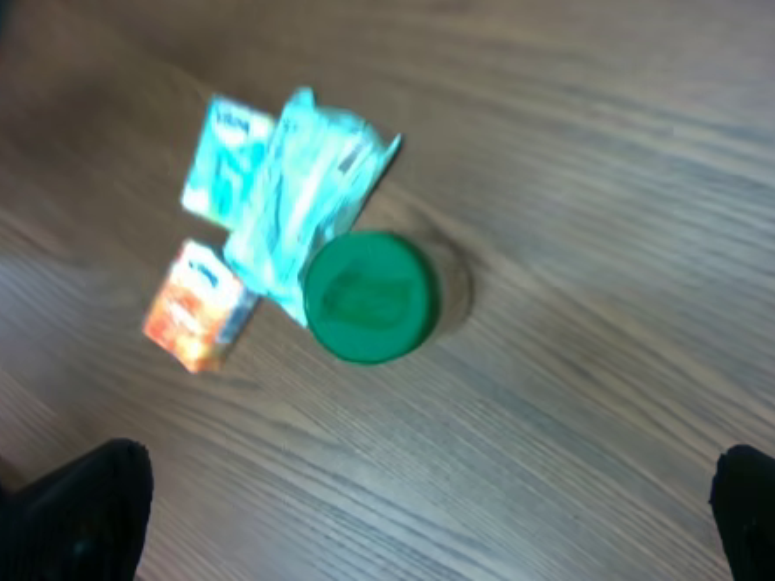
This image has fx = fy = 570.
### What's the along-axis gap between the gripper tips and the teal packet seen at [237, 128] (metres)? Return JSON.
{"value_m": 0.286}

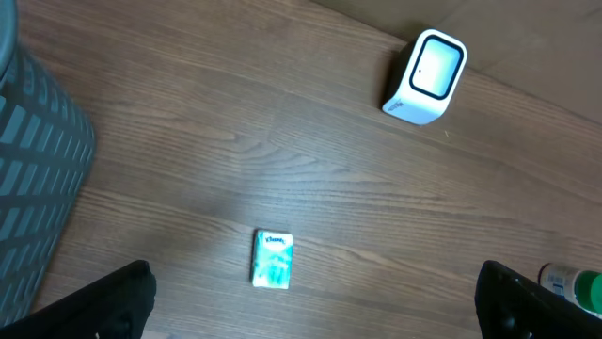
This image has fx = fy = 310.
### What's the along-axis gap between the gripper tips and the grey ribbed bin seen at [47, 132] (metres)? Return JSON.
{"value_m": 0.164}

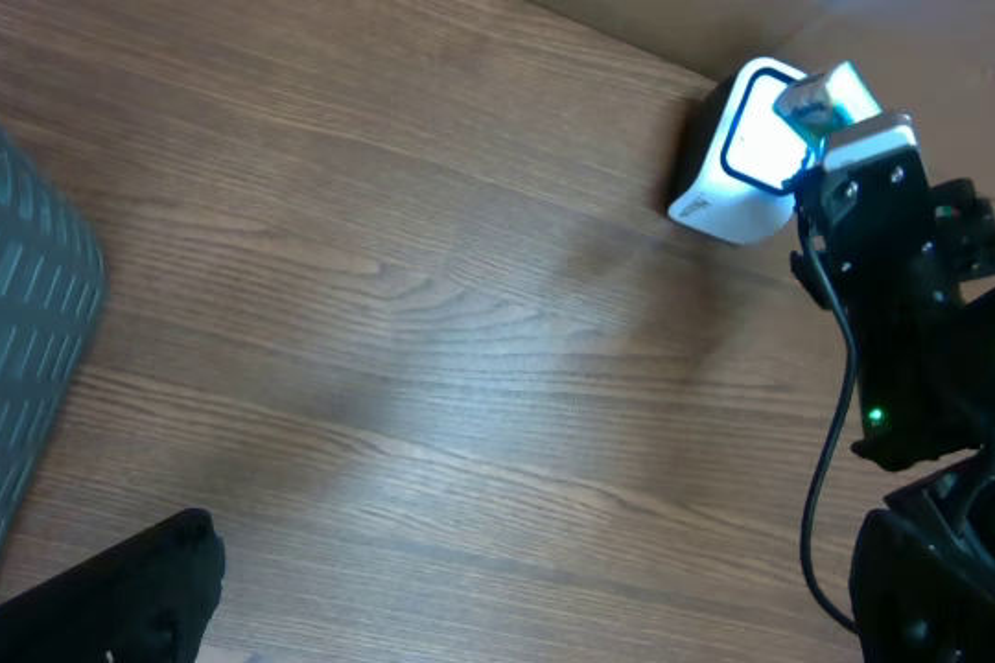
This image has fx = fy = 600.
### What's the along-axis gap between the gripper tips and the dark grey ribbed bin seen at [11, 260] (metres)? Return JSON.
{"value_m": 0.165}

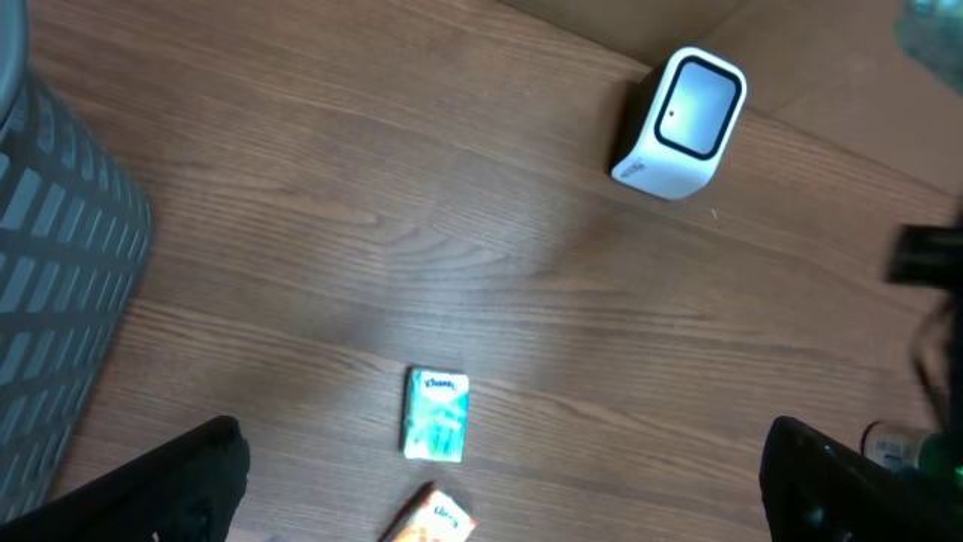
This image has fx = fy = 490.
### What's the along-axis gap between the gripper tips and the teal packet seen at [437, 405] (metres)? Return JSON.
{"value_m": 0.255}

